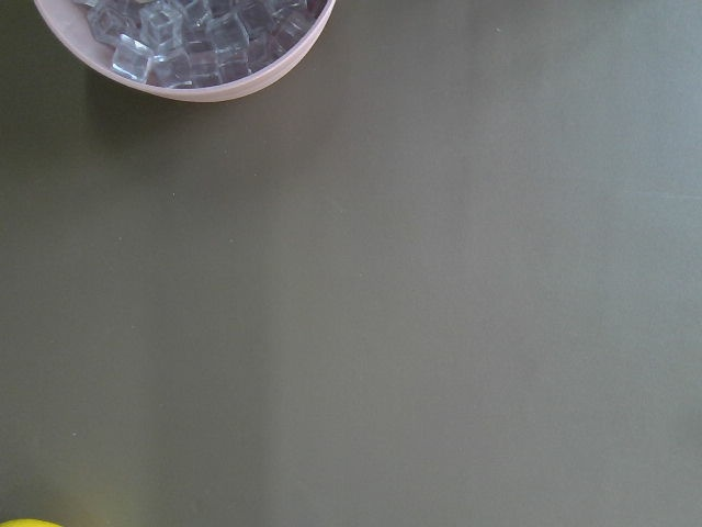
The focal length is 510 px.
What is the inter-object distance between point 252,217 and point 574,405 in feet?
0.969

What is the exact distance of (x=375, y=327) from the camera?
40.1 centimetres

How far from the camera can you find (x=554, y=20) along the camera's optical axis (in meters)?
0.405

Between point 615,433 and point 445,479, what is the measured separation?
141 millimetres

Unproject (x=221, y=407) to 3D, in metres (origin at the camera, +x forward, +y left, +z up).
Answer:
(0.399, 0.103, -0.115)

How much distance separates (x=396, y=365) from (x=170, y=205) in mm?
218

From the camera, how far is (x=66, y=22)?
321 millimetres

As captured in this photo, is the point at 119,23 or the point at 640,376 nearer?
the point at 119,23

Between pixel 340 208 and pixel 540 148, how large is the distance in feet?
0.544

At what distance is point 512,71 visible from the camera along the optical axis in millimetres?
404

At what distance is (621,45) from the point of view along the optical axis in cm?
40.6

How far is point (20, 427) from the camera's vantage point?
39.6cm

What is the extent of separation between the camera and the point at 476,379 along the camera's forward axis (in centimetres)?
40.2

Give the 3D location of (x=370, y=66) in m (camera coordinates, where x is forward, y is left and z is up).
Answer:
(0.403, -0.014, 0.155)

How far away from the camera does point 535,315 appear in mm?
403

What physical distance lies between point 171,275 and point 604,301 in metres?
0.344

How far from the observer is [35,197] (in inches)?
15.65

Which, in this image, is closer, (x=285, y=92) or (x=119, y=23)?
(x=119, y=23)

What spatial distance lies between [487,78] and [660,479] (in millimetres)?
349

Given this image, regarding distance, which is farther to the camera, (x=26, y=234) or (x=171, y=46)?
(x=26, y=234)

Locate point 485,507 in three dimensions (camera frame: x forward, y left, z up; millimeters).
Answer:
(401, -105, -195)
